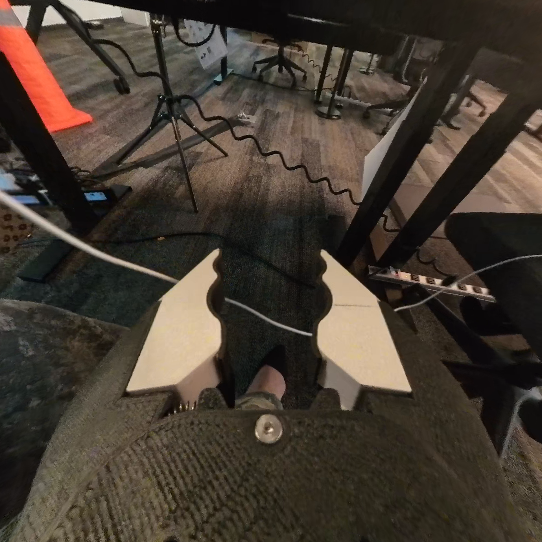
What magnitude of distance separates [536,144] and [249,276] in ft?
11.327

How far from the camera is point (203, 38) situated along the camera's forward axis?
2032mm

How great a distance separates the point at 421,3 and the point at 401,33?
6.4 cm

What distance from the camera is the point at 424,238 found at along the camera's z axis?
75.5cm

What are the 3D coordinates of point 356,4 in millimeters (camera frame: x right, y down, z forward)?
(146, -456, 390)

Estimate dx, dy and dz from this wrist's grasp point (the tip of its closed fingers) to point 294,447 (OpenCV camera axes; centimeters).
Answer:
(0.5, 5.0, -10.6)

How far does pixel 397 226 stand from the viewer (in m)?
1.154

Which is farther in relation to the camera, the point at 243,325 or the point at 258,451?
the point at 243,325

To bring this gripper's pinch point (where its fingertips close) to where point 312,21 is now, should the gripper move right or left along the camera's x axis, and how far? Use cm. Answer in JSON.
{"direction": "right", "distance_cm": 10.7}

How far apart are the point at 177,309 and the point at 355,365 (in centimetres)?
6.6

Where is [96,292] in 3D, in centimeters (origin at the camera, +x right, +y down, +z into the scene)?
(-56.1, 7.0, 73.1)

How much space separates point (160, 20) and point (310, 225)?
0.922 m

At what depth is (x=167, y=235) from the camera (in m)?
0.928

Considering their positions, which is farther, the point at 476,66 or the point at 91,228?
the point at 91,228

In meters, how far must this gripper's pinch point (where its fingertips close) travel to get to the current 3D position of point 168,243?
0.857

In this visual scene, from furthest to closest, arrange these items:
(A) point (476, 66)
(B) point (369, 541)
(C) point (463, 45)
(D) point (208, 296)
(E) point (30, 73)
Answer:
(E) point (30, 73) → (A) point (476, 66) → (C) point (463, 45) → (D) point (208, 296) → (B) point (369, 541)

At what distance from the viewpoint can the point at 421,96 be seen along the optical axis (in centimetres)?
51.8

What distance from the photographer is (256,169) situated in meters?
1.359

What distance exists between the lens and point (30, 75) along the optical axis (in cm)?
119.6

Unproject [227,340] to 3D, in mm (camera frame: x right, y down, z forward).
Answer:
(-131, 212, 690)

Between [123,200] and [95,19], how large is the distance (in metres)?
4.605

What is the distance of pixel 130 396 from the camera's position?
0.199 ft

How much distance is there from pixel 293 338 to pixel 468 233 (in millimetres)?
515

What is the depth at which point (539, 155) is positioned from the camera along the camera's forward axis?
2.125 meters

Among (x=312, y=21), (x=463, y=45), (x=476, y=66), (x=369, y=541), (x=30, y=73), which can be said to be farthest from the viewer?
(x=30, y=73)

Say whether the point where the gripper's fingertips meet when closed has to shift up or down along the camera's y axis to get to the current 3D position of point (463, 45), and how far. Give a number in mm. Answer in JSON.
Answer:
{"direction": "up", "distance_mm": 413}

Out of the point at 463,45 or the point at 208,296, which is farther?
the point at 463,45
